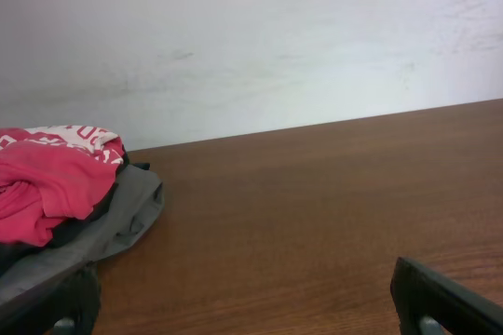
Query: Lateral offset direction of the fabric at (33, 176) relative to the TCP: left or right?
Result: left
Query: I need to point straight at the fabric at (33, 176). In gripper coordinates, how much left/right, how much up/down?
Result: 20.7 cm left, then 6.2 cm down
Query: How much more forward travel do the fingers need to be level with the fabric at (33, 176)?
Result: 18.5 cm
